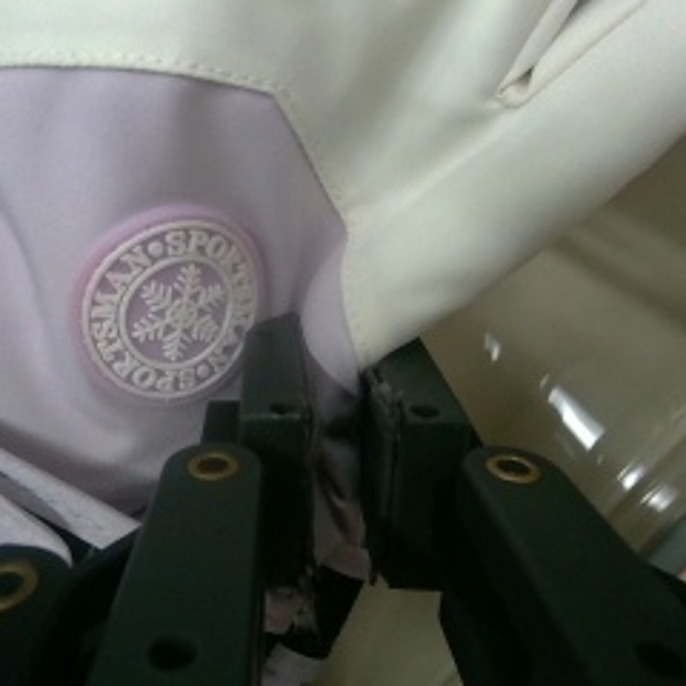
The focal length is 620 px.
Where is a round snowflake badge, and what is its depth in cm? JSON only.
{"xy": [172, 307], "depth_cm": 8.7}
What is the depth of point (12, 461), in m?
0.085
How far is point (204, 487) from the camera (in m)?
0.067
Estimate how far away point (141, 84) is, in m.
0.079
